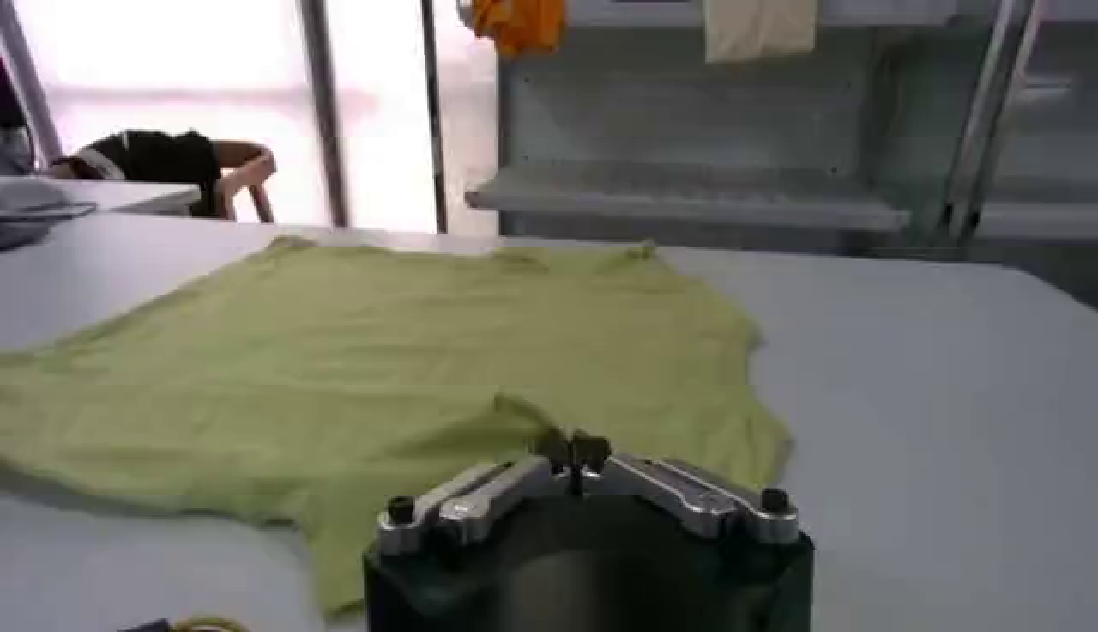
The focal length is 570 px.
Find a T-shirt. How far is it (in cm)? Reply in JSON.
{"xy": [380, 351], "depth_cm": 41.5}
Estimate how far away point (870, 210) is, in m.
1.12
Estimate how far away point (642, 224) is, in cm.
153.5
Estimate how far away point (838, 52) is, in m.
1.32
